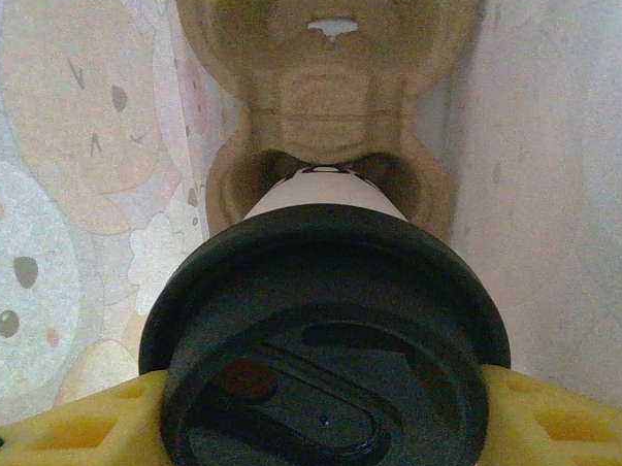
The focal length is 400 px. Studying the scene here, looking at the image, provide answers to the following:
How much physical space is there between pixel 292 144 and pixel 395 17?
0.234 ft

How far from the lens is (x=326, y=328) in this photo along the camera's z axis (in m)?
0.073

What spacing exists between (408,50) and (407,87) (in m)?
0.018

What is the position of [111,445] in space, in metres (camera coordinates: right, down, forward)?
(-0.032, 0.035, 0.065)

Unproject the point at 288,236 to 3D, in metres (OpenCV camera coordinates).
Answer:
(-0.004, 0.001, 0.080)

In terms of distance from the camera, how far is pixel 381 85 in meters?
0.152

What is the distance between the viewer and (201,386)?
2.86 inches

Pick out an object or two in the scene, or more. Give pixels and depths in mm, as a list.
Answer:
- black-lidded white paper cup [324,301]: 69 mm

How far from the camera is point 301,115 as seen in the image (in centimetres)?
15.7

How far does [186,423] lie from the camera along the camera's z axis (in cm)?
7.6

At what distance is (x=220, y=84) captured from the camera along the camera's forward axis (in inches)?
6.26

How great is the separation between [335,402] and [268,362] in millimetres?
18

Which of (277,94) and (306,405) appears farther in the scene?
(277,94)

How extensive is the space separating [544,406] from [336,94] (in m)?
0.121

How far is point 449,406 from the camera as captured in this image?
0.078 m

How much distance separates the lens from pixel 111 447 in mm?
65

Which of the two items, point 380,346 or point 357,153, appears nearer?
point 380,346
